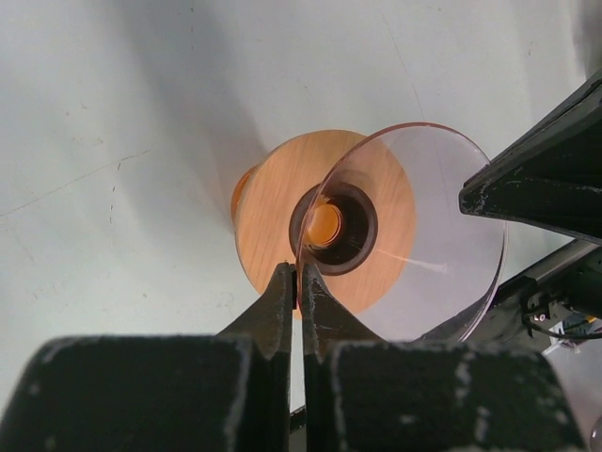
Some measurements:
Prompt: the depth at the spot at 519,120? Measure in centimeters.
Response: 45.1 centimeters.

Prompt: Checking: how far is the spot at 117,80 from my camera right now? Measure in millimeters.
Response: 291 millimeters.

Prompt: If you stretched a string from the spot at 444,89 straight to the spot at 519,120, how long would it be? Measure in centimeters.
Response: 12.3 centimeters.

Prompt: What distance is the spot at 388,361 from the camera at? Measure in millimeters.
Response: 34 millimeters.

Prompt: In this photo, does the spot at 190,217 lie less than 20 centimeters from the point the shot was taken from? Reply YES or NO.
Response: NO.

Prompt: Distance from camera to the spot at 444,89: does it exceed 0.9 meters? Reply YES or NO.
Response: NO.

